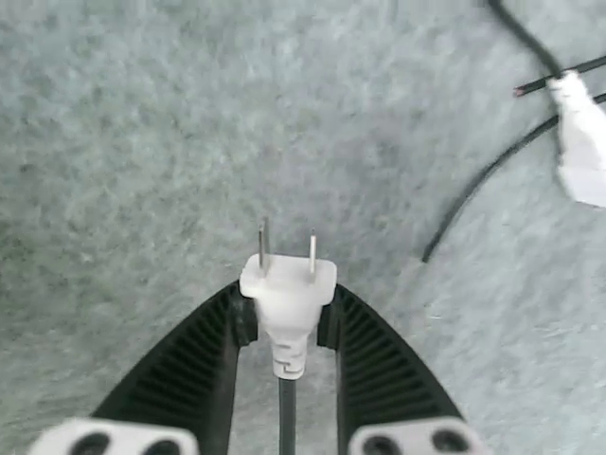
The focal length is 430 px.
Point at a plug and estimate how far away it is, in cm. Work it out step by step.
Pixel: (289, 288)
Endpoints: (239, 282), (319, 314)
Apparent span = √((319 − 239)² + (314 − 282)²) = 86 px
Actual span ≈ 2.3 cm
Distance from the camera = focal length × actual span ÷ apparent span = 430 × 2.3 ÷ 86 = 11.5 cm
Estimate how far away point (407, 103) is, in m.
0.161
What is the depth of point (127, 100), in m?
0.134
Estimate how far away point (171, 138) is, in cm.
14.3
